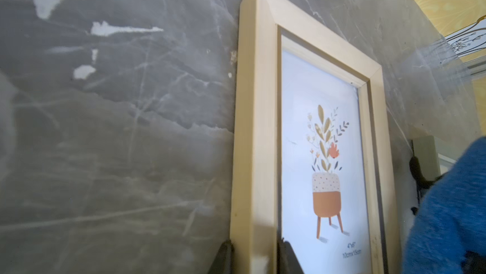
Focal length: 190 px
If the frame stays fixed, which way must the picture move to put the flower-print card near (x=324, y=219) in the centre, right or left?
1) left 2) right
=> 1
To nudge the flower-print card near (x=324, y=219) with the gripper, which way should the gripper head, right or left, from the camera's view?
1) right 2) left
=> 1
